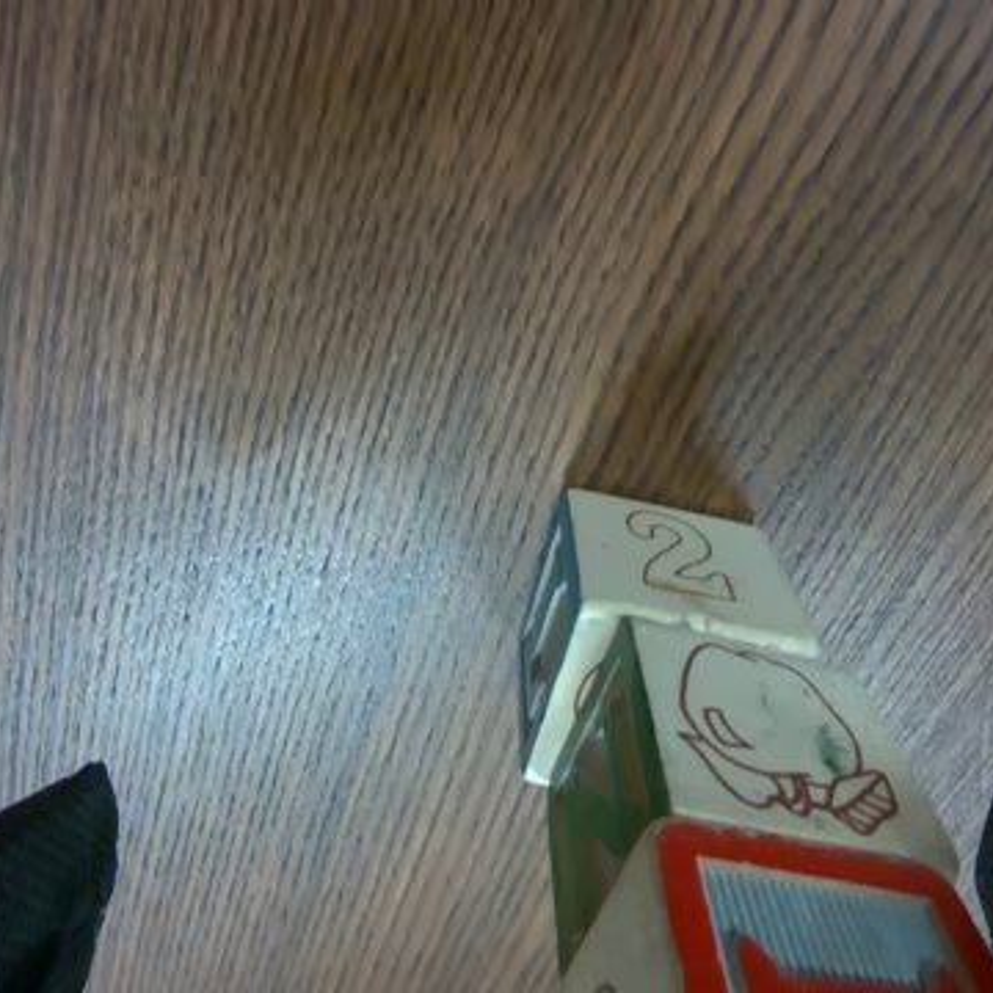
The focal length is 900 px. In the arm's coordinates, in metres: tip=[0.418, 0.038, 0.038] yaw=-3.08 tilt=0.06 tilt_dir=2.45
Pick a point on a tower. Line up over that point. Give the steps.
Tower: pixel (754, 732)
Spot straight below the gripper: (545, 789)
Error right in the picture ~ 0.021 m
Error up in the picture ~ 0.013 m
Picture right, in the arm's axes = (cos(yaw), sin(yaw)) = (cos(-3.08), sin(-3.08)) = (-0.998, -0.062)
Picture up, in the arm's axes = (-sin(yaw), cos(yaw)) = (0.062, -0.998)
Move = error right * picture right + error up * picture up = 0.021 * (-0.998, -0.062) + 0.013 * (0.062, -0.998) = (-0.020, -0.014) m
Goal = tip + move = (0.418, 0.038) + (-0.020, -0.014) = (0.398, 0.024) m
Distance to move = sqrt((-0.020)**2 + (-0.014)**2) = 0.024 m
Already lined up (within 0.02 m)? 0.024 >= 0.02, so no
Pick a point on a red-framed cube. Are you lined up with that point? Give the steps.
Red-framed cube: pixel (823, 925)
Spot straight below the gripper: (545, 789)
Error right in the picture ~ 0.022 m
Error up in the picture ~ 0.012 m (measured in the arm's xy plane; from this camera angle, the point appears below the landing spot)
Picture right, in the arm's axes = (cos(yaw), sin(yaw)) = (cos(-3.08), sin(-3.08)) = (-0.998, -0.062)
Picture up, in the arm's axes = (-sin(yaw), cos(yaw)) = (0.062, -0.998)
Move = error right * picture right + error up * picture up = 0.022 * (-0.998, -0.062) + 0.012 * (0.062, -0.998) = (-0.021, -0.013) m
Goal = tip + move = (0.418, 0.038) + (-0.021, -0.013) = (0.397, 0.025) m
Distance to move = sqrt((-0.021)**2 + (-0.013)**2) = 0.025 m
Lined up (within 0.02 m)? 0.025 >= 0.02, so no
